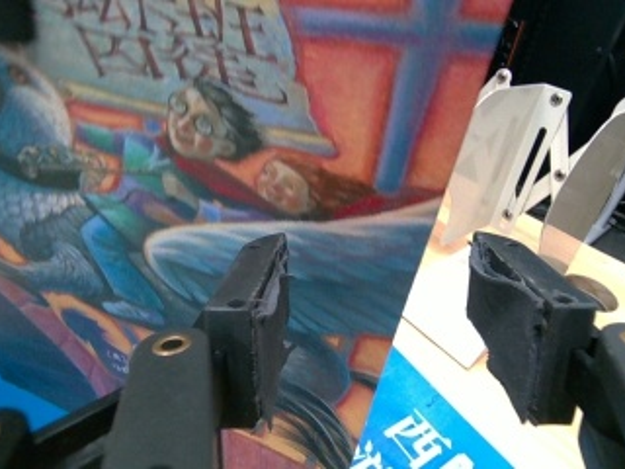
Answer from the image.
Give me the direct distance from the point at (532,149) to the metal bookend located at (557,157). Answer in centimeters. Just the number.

2.8

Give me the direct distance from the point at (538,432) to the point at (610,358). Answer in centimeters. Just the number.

23.2

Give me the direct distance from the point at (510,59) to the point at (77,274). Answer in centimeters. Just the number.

211.2

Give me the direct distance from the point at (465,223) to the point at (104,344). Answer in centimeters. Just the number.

29.5

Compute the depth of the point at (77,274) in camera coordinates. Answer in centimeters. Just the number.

15.2

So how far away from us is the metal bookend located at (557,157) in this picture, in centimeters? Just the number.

32.4

